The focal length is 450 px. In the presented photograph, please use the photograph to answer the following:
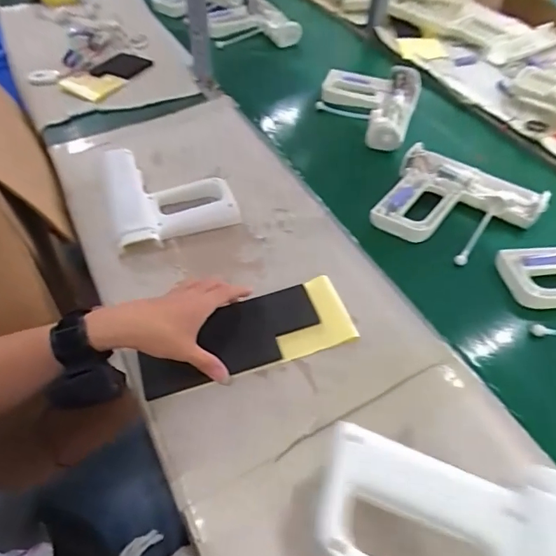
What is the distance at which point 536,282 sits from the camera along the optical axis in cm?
59.2

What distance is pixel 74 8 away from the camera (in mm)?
1107

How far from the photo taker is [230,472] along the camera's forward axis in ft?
1.47

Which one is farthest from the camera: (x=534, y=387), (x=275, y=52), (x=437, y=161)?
(x=275, y=52)

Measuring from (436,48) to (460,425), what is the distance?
0.91 metres

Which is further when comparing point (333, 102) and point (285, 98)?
point (285, 98)

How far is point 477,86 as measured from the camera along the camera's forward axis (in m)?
0.95

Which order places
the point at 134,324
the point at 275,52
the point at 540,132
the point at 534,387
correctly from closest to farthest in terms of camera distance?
the point at 134,324 → the point at 534,387 → the point at 540,132 → the point at 275,52

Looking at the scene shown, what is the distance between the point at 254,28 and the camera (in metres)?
1.04

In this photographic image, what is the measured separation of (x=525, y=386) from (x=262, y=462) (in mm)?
374

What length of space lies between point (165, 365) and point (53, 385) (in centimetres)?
11.3

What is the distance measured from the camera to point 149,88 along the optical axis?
2.955ft

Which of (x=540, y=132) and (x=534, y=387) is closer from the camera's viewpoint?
(x=534, y=387)

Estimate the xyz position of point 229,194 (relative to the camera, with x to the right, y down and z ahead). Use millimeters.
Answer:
(-72, -123, 663)

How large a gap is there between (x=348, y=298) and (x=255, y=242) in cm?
15.7

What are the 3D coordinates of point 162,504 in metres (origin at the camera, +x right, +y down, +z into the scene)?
(-0.152, 0.298, 0.590)

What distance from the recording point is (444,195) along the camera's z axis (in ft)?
2.23

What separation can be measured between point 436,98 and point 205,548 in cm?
86.1

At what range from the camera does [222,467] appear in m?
0.45

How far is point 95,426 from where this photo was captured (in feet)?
2.40

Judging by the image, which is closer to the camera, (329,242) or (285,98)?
(329,242)

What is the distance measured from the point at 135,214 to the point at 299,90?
59.7cm

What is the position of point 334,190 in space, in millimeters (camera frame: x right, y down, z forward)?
(142, -218, 1123)
